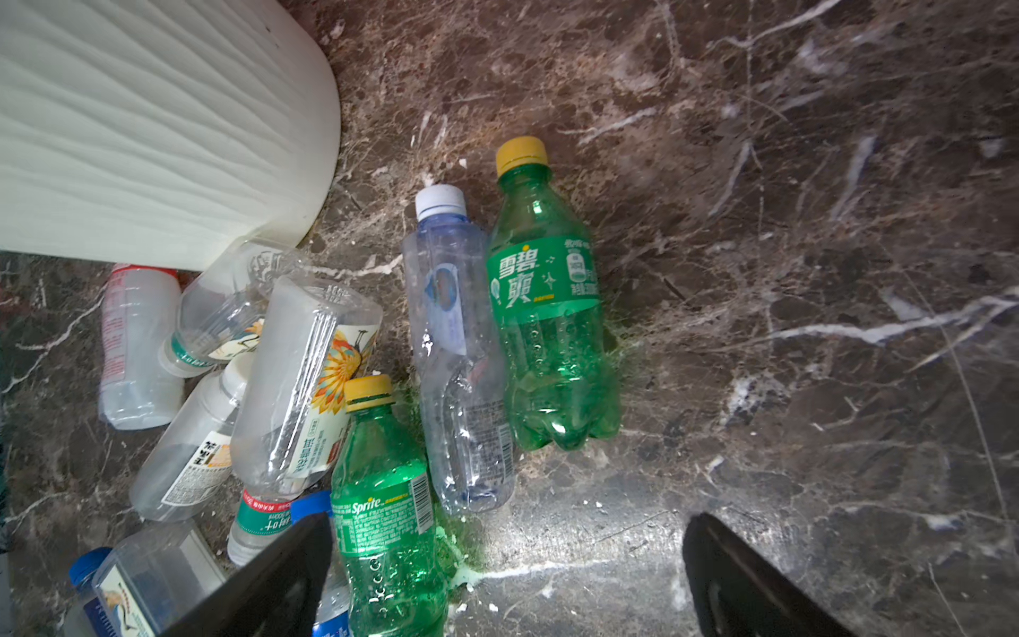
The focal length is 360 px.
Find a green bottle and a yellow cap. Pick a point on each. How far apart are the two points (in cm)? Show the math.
Green bottle: pixel (543, 282), depth ≈ 17.6 cm
Yellow cap: pixel (521, 151), depth ≈ 20.0 cm
Gap in the image plane ≈ 7.2 cm
Depth gap = 20.0 - 17.6 = 2.4 cm
Straight-line distance = √(gap in the image plane² + depth gap²) = √(7.2² + 2.4²) = 7.6 cm
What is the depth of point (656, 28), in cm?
22.1
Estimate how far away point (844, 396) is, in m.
0.183
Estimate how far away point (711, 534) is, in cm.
8.4
